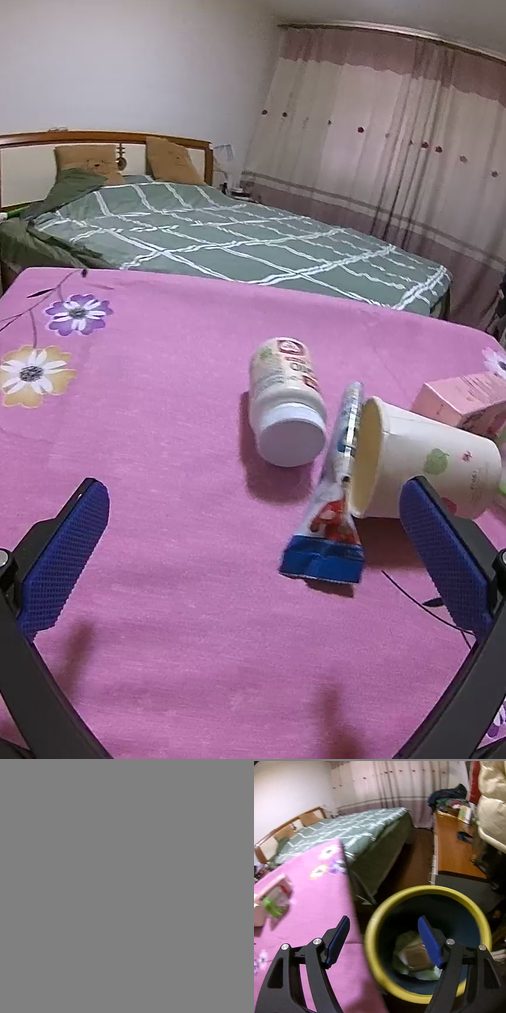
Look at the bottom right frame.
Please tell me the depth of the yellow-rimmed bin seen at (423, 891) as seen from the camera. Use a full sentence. In camera coordinates, the yellow-rimmed bin seen at (423, 891) has a depth of 25.0 centimetres.
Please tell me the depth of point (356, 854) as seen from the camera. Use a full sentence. In camera coordinates, point (356, 854) has a depth of 71.1 centimetres.
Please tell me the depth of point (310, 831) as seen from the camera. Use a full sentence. In camera coordinates, point (310, 831) has a depth of 177.2 centimetres.
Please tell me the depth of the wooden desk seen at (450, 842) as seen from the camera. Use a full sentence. In camera coordinates, the wooden desk seen at (450, 842) has a depth of 63.8 centimetres.
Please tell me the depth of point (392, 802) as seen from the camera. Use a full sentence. In camera coordinates, point (392, 802) has a depth of 223.9 centimetres.
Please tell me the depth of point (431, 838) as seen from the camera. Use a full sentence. In camera coordinates, point (431, 838) has a depth of 205.4 centimetres.
